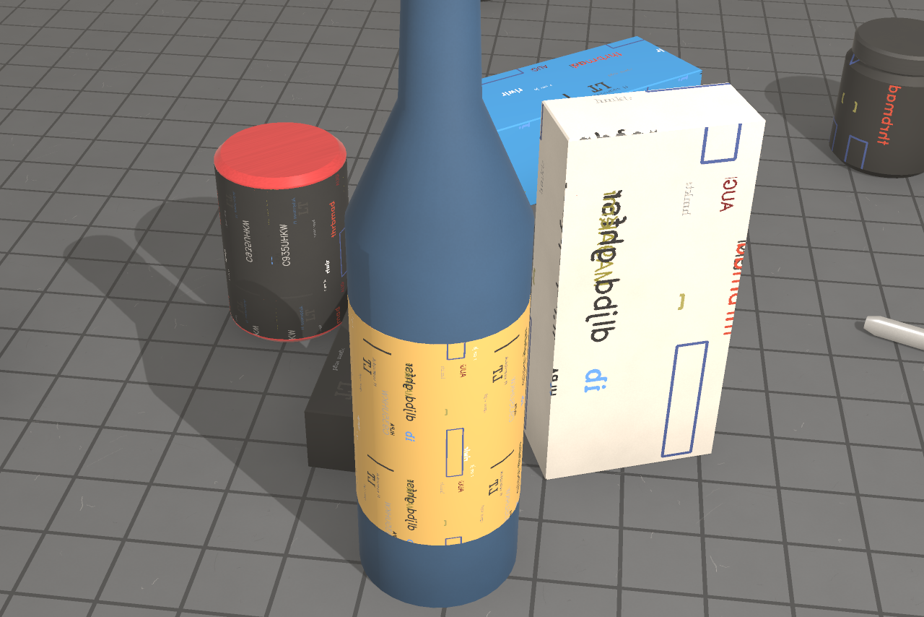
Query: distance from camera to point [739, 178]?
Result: The image puts point [739, 178] at a depth of 23.0 inches.
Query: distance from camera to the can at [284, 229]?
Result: The image puts the can at [284, 229] at a depth of 27.9 inches.
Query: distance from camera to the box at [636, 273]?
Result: The image puts the box at [636, 273] at a depth of 23.6 inches.
